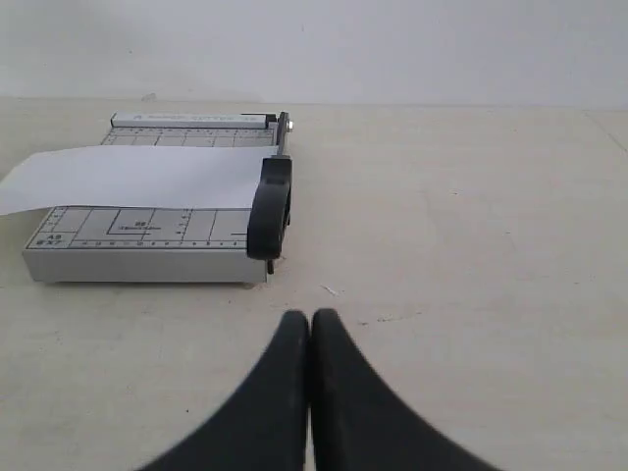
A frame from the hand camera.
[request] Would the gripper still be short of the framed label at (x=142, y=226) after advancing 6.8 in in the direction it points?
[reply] yes
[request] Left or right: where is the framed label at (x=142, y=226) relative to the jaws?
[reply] left
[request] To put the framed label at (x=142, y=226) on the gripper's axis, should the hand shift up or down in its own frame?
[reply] down
